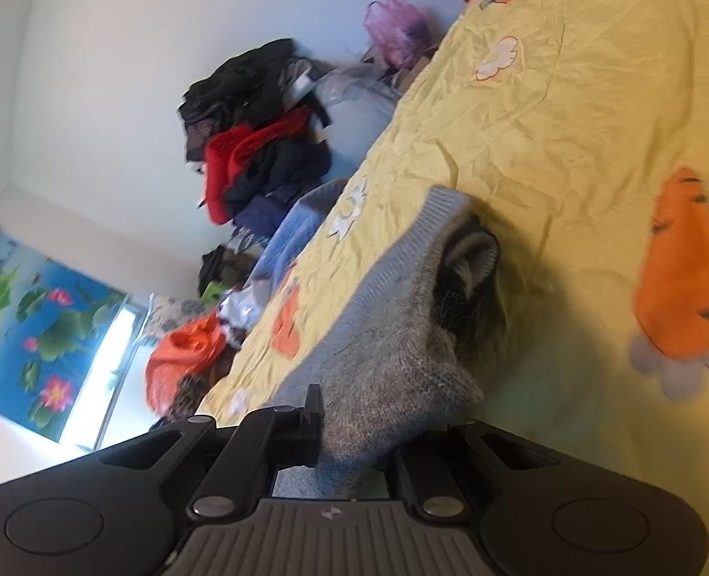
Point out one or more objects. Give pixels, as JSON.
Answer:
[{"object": "ribbed cuff", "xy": [419, 233]}]

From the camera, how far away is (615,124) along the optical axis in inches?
6.52

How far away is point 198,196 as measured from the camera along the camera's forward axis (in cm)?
250.7

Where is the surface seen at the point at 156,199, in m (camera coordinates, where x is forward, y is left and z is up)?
(2.504, 1.417, 0.653)

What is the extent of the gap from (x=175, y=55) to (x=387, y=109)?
133.6 centimetres

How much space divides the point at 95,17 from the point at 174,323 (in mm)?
2068

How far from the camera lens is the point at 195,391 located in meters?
0.910

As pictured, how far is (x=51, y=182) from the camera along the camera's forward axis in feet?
7.645

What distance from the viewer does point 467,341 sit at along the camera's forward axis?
21.4 centimetres

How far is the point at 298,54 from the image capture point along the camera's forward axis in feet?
6.188

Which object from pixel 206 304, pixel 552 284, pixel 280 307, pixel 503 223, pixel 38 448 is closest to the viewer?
pixel 552 284

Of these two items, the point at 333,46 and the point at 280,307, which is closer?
the point at 280,307

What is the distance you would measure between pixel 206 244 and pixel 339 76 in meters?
1.716

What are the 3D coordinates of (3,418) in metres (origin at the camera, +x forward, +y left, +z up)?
(1.455, 1.992, -0.737)

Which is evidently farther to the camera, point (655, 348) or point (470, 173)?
point (470, 173)

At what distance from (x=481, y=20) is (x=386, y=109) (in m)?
1.276

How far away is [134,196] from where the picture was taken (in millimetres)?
2483

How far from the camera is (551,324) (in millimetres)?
168
